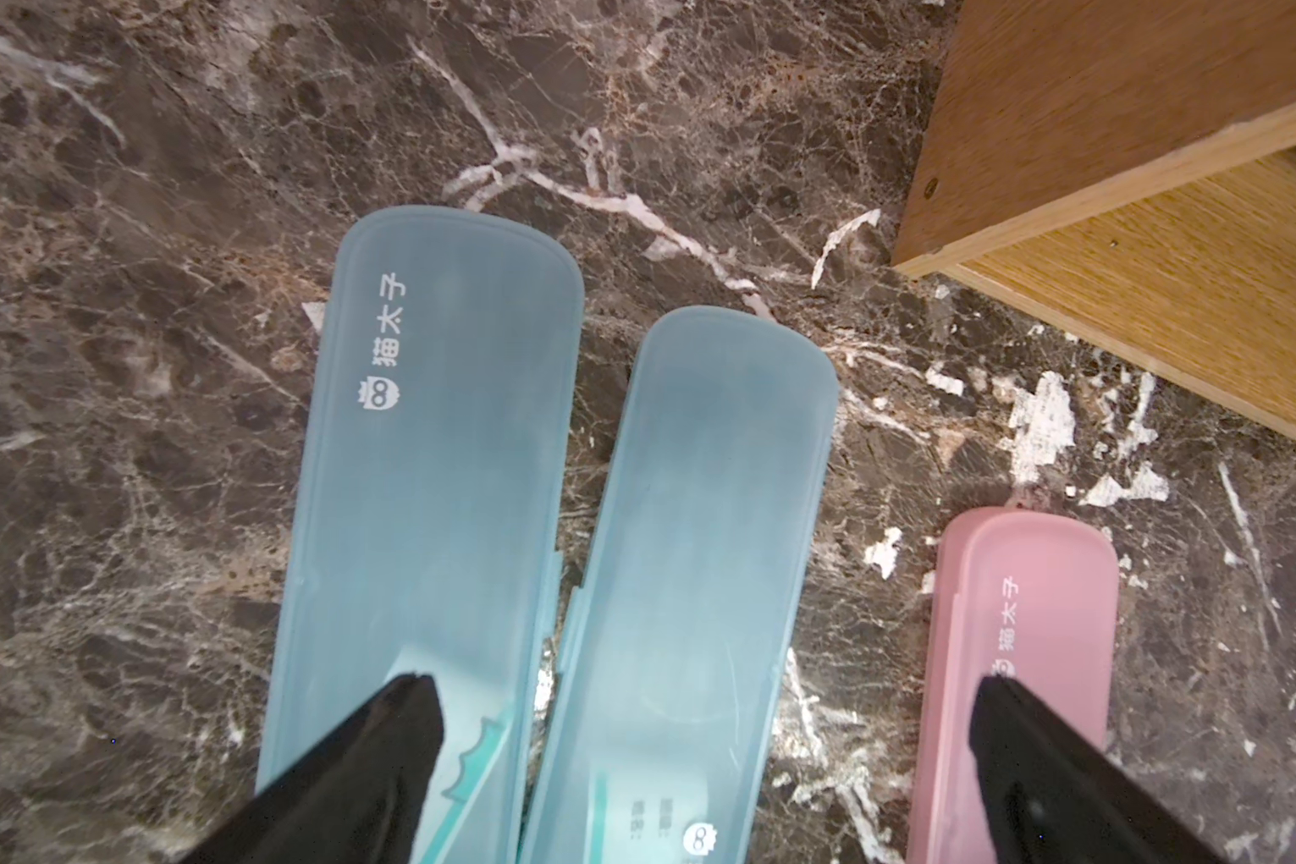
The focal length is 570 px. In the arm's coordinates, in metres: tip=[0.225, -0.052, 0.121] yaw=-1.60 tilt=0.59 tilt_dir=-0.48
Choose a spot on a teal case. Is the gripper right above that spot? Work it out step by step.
Teal case: at (425, 567)
Going straight down, the gripper lands at: (622, 564)
Offset right in the picture ≈ -0.060 m
Offset up in the picture ≈ 0.002 m
Picture right, in the arm's axes = (cos(yaw), sin(yaw)) = (cos(-1.60), sin(-1.60)) = (-0.029, -1.000)
Picture up, in the arm's axes = (-sin(yaw), cos(yaw)) = (1.000, -0.029)
Move = offset right · picture right + offset up · picture up = -0.060 · (-0.029, -1.000) + 0.002 · (1.000, -0.029) = (0.004, 0.060) m
Goal = tip + move = (0.225, -0.052) + (0.004, 0.060) = (0.229, 0.008) m
Distance to move = √(0.004² + 0.060²) = 0.060 m
Lined up (within 0.02 m)? 0.060 ≥ 0.02, so no
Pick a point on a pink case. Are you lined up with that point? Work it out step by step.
Pink case: at (1023, 567)
Going straight down, the gripper lands at: (622, 564)
Offset right in the picture ≈ 0.153 m
Offset up in the picture ≈ -0.010 m
Picture right, in the arm's axes = (cos(yaw), sin(yaw)) = (cos(-1.60), sin(-1.60)) = (-0.029, -1.000)
Picture up, in the arm's axes = (-sin(yaw), cos(yaw)) = (1.000, -0.029)
Move = offset right · picture right + offset up · picture up = 0.153 · (-0.029, -1.000) + (-0.010) · (1.000, -0.029) = (-0.014, -0.153) m
Goal = tip + move = (0.225, -0.052) + (-0.014, -0.153) = (0.211, -0.205) m
Distance to move = √((-0.014)² + (-0.153)²) = 0.154 m
Lined up (within 0.02 m)? 0.154 ≥ 0.02, so no
